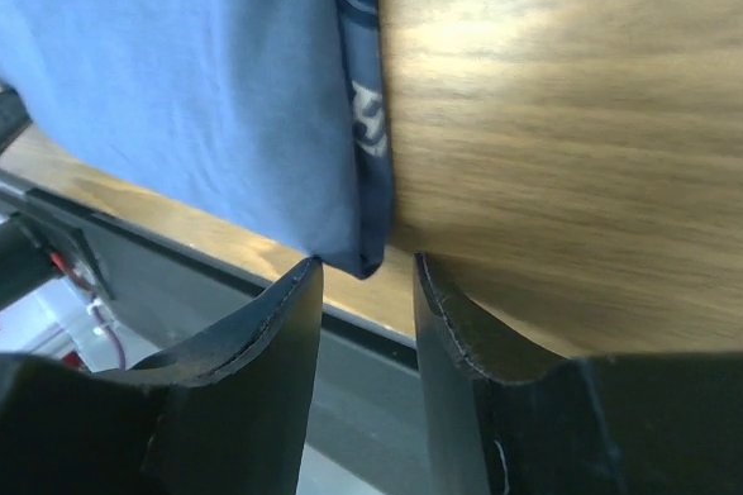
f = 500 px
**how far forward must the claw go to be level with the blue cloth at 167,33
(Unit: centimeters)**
About 3.9 centimeters.

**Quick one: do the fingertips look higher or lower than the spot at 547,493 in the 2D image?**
Higher.

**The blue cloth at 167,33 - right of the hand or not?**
No.

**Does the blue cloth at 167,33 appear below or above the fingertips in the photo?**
Above.

